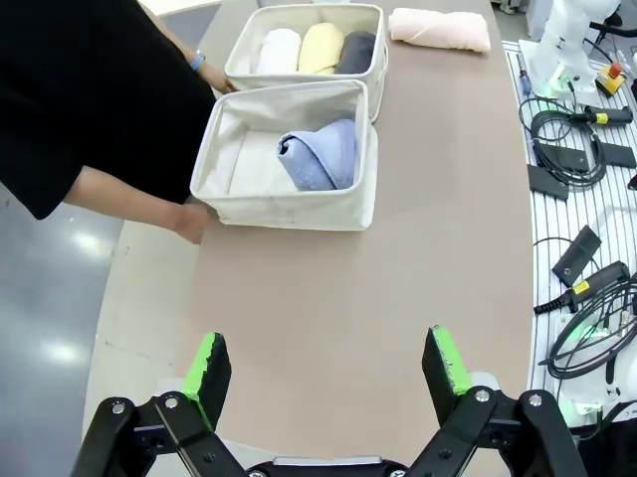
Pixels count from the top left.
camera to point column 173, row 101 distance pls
66.6 cm
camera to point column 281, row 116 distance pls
64.0 cm
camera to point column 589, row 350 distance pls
52.2 cm
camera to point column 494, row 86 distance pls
66.3 cm
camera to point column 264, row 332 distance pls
58.1 cm
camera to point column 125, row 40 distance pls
50.3 cm
